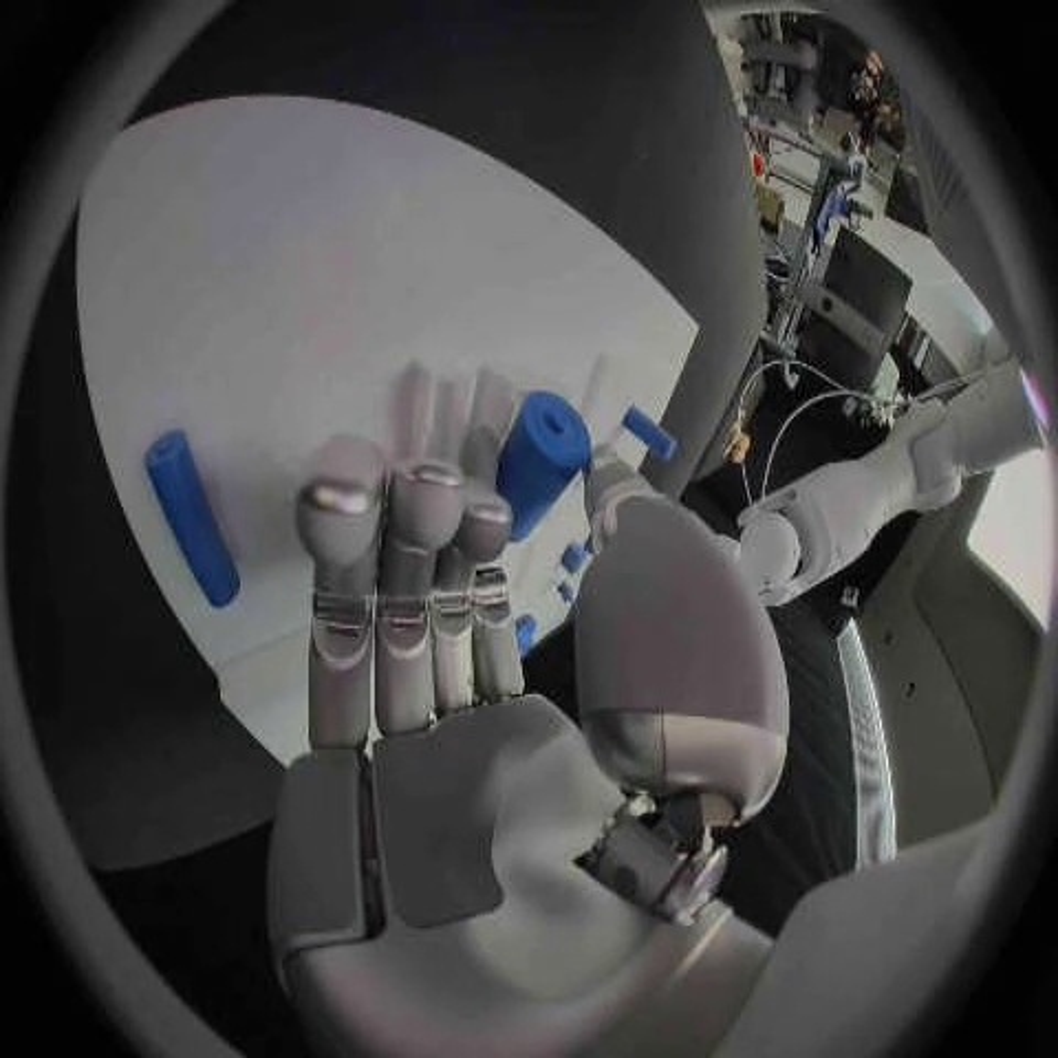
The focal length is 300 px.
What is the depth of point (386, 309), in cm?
8.2
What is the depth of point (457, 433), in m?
0.132
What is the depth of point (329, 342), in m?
0.075
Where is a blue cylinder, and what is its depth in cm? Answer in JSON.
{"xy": [549, 441], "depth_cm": 12.0}
